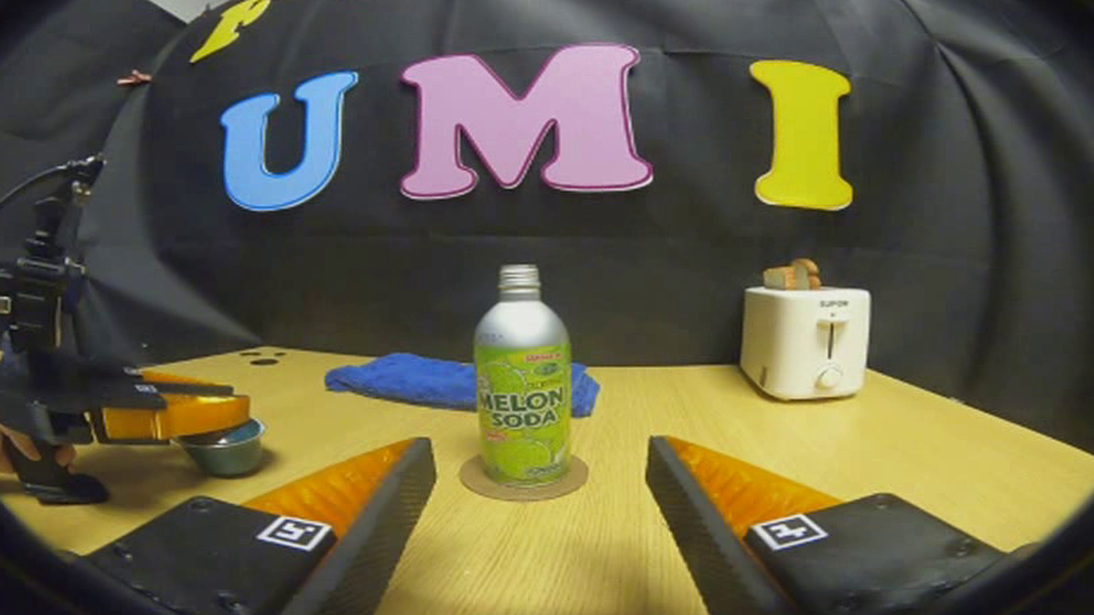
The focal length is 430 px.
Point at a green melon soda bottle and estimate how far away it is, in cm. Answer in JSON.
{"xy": [522, 393], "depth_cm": 28.2}
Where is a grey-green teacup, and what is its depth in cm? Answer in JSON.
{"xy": [225, 452], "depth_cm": 23.4}
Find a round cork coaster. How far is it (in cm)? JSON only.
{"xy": [523, 492], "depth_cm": 28.9}
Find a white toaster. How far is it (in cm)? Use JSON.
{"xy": [804, 340], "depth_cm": 45.1}
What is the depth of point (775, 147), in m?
0.55
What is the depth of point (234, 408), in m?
0.26
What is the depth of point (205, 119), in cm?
60.3
